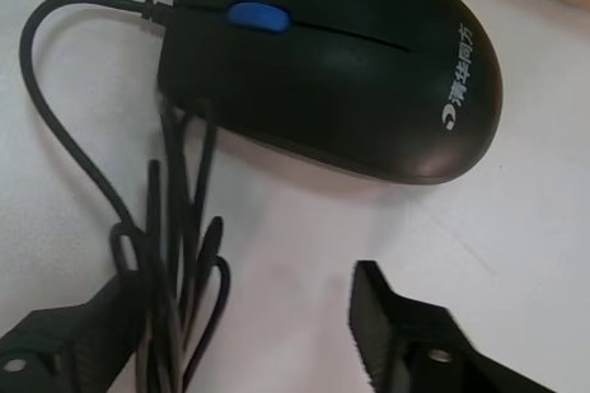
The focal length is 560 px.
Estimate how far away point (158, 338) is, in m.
0.153
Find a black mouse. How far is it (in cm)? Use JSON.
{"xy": [329, 52], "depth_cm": 15.4}
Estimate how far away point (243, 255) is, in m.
0.172
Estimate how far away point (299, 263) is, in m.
0.176
